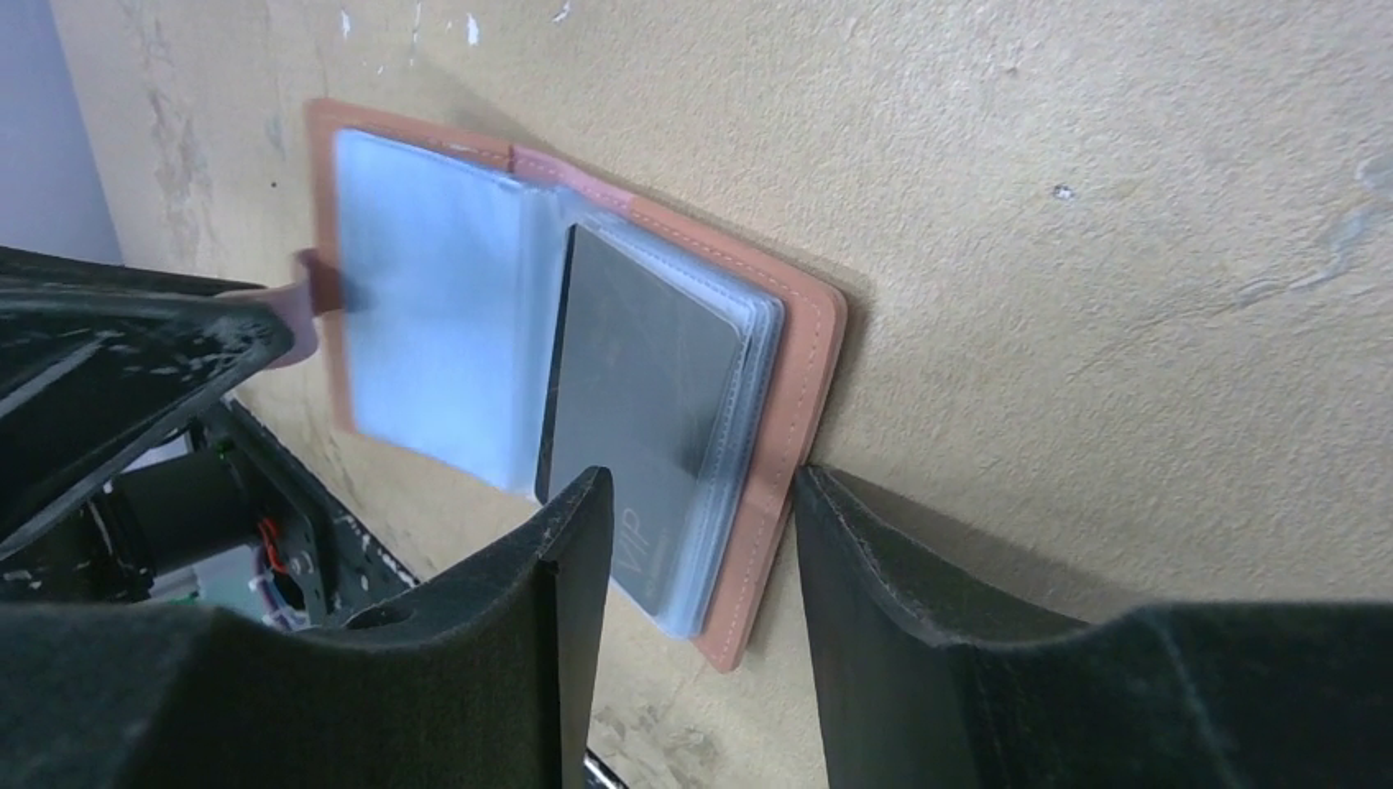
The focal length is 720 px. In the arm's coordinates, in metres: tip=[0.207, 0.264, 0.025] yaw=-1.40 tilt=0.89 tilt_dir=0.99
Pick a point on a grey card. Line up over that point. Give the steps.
Grey card: at (651, 352)
Where the gripper would land: (717, 472)
Error right in the image ≈ -0.018 m
Error up in the image ≈ 0.023 m
Image right, in the arm's axes = (cos(yaw), sin(yaw)) = (cos(-1.40), sin(-1.40)) = (0.170, -0.985)
Image up, in the arm's axes = (-sin(yaw), cos(yaw)) = (0.985, 0.170)
Move = error right × image right + error up × image up = -0.018 × (0.170, -0.985) + 0.023 × (0.985, 0.170) = (0.020, 0.022) m
New position = tip + move = (0.207, 0.264) + (0.020, 0.022) = (0.227, 0.286) m
Distance to move = √(0.020² + 0.022²) = 0.030 m
Already lined up (within 0.02 m)? 0.030 ≥ 0.02, so no
